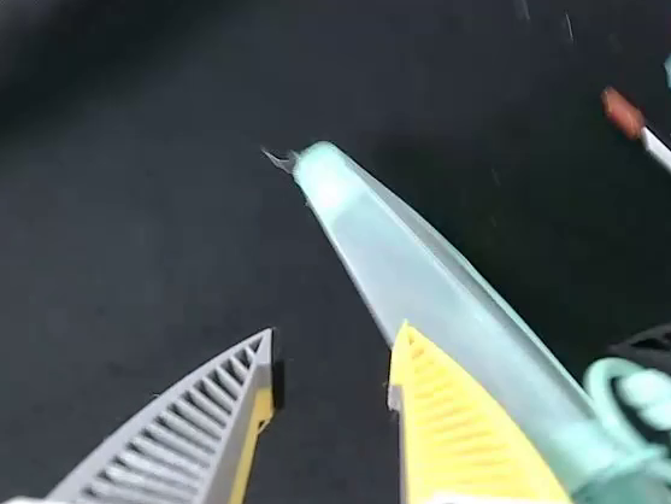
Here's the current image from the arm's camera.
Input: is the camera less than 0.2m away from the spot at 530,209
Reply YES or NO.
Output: NO
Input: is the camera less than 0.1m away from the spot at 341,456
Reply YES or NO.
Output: NO
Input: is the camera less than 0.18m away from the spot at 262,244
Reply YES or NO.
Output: NO
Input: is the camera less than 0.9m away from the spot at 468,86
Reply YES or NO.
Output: YES
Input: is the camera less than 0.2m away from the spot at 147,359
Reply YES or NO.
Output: NO
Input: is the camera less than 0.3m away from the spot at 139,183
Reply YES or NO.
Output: NO
